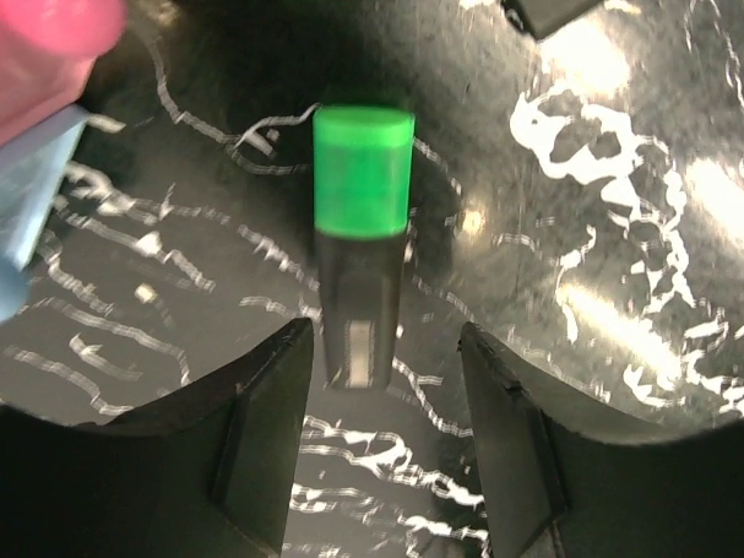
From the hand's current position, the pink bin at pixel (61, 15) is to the left.
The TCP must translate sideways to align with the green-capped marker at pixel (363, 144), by 0.6 centimetres to the left.
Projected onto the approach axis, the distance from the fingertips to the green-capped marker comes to 2.0 centimetres.
